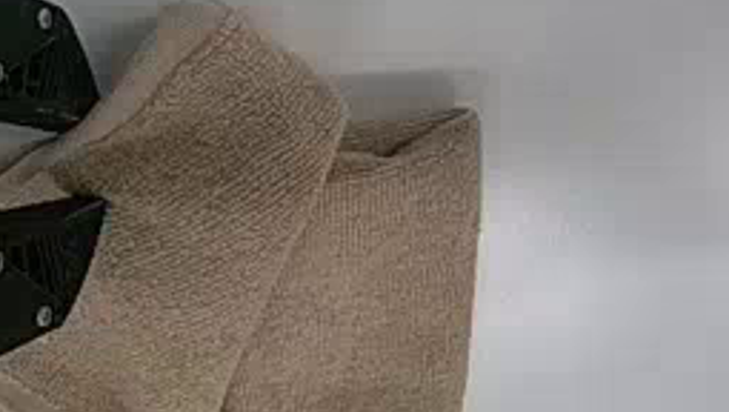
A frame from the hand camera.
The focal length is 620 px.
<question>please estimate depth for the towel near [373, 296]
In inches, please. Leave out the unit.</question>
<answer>10.2</answer>
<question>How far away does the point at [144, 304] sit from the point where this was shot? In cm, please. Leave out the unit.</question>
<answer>21.2</answer>
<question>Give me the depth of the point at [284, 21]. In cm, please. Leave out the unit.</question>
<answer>20.9</answer>
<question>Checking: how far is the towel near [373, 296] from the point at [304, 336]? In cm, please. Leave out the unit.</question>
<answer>3.3</answer>
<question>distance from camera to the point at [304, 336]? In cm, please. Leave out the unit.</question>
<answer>25.9</answer>
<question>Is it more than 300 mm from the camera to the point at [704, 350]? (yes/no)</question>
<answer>Yes.</answer>
